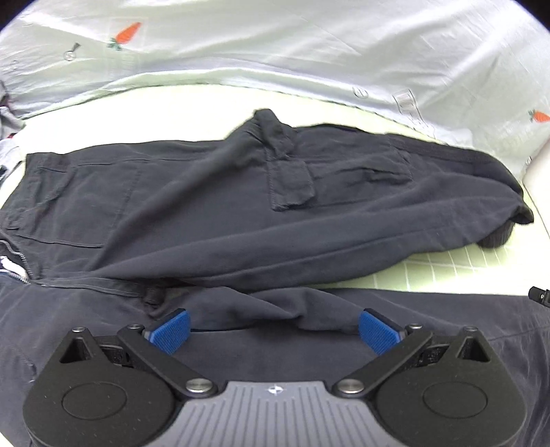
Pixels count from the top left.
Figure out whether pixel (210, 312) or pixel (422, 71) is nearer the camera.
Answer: Between pixel (422, 71) and pixel (210, 312), the one closer to the camera is pixel (210, 312).
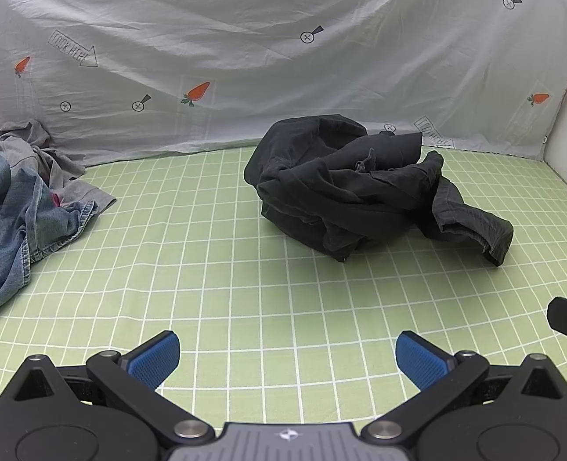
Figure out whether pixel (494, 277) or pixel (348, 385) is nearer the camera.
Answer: Between pixel (348, 385) and pixel (494, 277), the one closer to the camera is pixel (348, 385).
